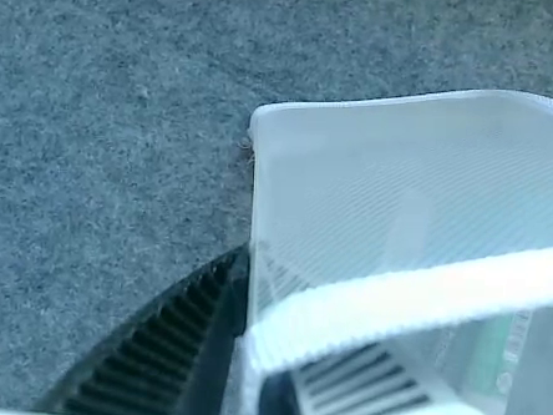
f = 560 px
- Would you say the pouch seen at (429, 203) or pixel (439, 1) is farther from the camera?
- Pixel (439, 1).
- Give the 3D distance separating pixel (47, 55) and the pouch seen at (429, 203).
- 7.7 in.
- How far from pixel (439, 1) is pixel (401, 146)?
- 3.3 in.
